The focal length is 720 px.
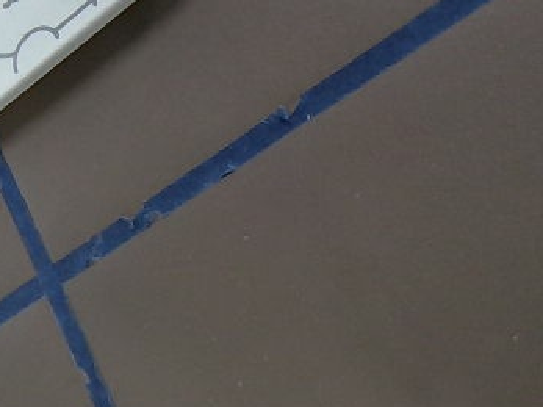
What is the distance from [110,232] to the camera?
0.30 metres

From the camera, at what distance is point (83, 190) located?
31.0cm

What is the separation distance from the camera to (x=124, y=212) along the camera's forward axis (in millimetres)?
301

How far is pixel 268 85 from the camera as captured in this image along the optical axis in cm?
27.4

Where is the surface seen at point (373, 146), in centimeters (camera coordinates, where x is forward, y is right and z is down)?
(25.8, 3.6, -2.0)

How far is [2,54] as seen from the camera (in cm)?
32.6

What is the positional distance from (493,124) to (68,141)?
0.18 m

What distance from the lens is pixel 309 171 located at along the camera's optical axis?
26.7 cm

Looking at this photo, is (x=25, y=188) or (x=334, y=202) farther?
(x=25, y=188)

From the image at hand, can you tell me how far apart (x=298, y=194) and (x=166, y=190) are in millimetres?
57

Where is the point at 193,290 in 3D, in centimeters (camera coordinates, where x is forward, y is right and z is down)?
(28.7, -3.1, 3.4)

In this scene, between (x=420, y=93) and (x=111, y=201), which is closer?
(x=420, y=93)

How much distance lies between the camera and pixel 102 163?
0.30 m

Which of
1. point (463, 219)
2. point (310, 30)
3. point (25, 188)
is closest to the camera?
point (463, 219)

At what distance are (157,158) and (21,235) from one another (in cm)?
7.8

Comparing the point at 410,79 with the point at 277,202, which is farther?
the point at 277,202

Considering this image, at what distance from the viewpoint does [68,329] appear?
1.025ft

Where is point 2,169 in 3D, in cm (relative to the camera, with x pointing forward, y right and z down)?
(32.8, -12.2, -1.5)

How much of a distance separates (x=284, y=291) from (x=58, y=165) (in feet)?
0.39

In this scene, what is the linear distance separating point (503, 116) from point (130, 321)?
167 millimetres

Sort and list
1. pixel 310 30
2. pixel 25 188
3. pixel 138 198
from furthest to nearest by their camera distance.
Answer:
pixel 25 188 > pixel 138 198 > pixel 310 30

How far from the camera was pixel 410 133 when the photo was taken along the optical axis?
25.2 cm

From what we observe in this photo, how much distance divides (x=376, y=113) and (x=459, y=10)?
44 millimetres
